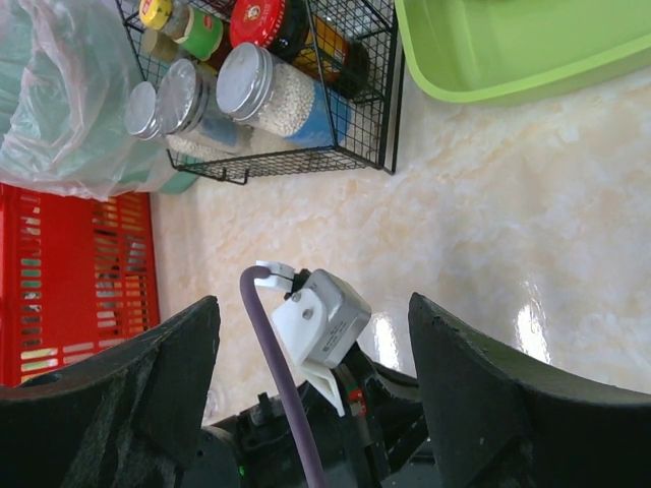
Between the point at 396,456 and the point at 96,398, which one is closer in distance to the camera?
the point at 96,398

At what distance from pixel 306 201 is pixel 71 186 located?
310 millimetres

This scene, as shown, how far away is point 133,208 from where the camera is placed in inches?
28.22

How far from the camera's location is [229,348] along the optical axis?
57.6cm

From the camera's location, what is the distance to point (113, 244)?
66.4cm

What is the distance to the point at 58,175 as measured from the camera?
0.47 meters

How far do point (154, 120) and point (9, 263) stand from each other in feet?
1.03

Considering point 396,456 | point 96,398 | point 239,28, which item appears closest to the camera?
point 96,398

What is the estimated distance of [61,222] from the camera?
1.963ft

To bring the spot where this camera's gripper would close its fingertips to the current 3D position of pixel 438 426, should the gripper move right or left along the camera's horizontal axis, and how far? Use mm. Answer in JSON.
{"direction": "right", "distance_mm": 35}

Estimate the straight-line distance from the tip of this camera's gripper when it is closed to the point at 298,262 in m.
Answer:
0.36

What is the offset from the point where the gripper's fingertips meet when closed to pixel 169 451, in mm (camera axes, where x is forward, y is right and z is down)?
(-54, -34, 29)

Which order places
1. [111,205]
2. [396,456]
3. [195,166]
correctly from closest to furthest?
[396,456] < [195,166] < [111,205]

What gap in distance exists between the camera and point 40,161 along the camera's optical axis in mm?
446

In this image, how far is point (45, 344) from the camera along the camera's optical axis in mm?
535

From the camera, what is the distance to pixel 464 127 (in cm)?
38.6

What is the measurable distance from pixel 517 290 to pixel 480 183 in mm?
103

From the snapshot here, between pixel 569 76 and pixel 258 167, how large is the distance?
0.34 m

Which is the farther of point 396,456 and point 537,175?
point 537,175

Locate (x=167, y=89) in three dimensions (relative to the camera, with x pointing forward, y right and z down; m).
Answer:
(0.365, -0.146, -0.145)

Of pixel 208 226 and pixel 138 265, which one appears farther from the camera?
pixel 138 265

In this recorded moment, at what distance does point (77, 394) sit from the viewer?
62mm

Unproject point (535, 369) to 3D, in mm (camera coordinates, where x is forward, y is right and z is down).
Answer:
(81, 43, 25)

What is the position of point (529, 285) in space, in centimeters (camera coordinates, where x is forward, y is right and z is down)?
(33.9, 17.5, 3.2)

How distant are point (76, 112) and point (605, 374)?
55.5 centimetres

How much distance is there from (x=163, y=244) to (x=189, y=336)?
0.65m

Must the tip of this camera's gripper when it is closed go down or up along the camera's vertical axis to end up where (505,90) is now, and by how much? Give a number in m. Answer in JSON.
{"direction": "up", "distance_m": 0.133}
